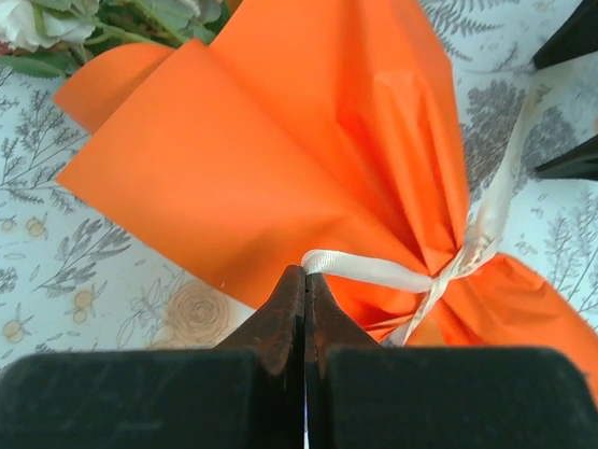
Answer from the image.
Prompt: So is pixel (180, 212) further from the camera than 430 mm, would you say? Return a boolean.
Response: False

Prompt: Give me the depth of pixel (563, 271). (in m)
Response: 0.29 m.

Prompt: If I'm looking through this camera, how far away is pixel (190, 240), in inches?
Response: 8 in.

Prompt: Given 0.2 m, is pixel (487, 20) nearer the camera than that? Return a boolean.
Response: False

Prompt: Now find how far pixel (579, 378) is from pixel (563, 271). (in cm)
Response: 31 cm.

